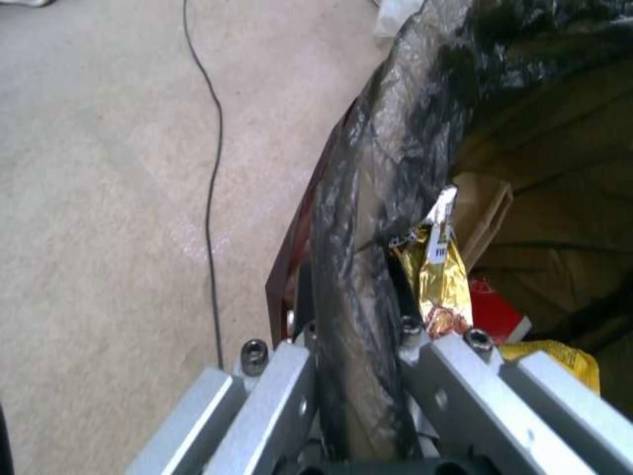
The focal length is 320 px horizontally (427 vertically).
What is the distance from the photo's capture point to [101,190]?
64.4 cm

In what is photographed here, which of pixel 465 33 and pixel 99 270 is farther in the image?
pixel 99 270

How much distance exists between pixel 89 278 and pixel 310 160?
17.62 inches

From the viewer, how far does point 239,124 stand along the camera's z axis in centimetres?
76.3

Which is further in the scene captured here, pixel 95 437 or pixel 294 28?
pixel 294 28

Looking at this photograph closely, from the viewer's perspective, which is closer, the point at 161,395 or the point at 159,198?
the point at 161,395

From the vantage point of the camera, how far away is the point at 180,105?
0.798m

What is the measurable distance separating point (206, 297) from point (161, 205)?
201 millimetres

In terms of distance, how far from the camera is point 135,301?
51.8 cm

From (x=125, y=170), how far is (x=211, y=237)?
0.254 meters

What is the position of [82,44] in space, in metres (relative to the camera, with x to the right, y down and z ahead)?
(-0.697, -0.438, 0.945)

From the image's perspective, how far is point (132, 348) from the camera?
47.8cm

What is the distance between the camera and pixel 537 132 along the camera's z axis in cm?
18.6

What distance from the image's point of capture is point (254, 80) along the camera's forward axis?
2.835 ft

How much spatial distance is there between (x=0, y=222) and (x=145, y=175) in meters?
0.262

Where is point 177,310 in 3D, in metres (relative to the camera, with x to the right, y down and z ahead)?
(-0.221, 0.086, 0.512)

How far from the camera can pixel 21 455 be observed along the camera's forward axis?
1.326ft

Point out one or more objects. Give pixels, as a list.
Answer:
- gold packet (438, 278)
